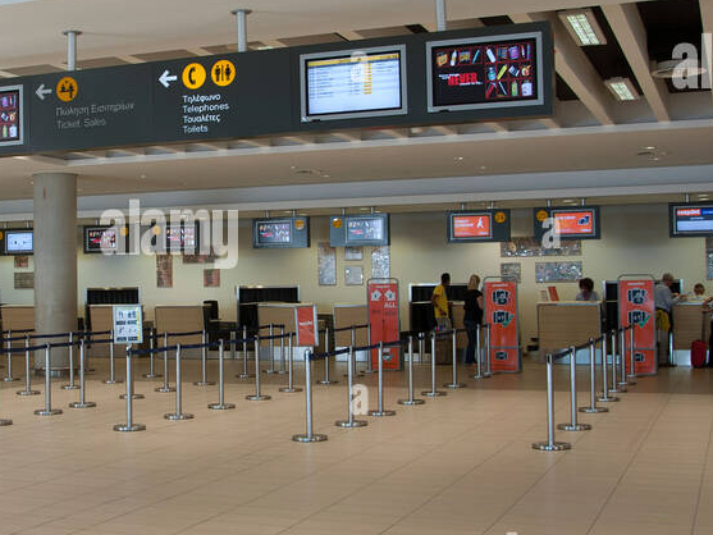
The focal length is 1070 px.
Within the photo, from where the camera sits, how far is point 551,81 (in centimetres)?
742

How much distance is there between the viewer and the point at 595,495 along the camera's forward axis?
327 inches

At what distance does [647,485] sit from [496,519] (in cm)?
181

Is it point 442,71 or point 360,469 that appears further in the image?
point 360,469

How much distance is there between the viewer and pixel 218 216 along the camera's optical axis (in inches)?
938

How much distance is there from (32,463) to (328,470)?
8.78ft

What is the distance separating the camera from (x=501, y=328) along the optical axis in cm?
1978

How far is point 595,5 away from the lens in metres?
9.03

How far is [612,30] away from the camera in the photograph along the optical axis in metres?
11.1

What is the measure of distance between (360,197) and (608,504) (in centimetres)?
1492

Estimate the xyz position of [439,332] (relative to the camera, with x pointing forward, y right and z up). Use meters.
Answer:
(15.68, 1.14, -0.93)

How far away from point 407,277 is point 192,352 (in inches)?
205

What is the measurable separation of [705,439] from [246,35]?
6267 millimetres

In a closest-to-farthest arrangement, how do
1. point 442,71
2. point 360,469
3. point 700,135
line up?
point 442,71 → point 360,469 → point 700,135

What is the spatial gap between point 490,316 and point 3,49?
12274 millimetres

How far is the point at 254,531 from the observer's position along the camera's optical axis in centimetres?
691

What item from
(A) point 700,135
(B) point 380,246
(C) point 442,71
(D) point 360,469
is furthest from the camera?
(B) point 380,246

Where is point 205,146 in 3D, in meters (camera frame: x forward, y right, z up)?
(15.77, -2.24, 1.79)

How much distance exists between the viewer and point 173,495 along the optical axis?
316 inches

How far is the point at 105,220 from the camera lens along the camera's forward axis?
24120mm

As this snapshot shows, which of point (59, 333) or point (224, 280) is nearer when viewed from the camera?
point (59, 333)

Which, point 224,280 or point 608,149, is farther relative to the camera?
point 224,280

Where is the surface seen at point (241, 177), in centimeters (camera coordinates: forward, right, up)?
(1979, -214, 167)
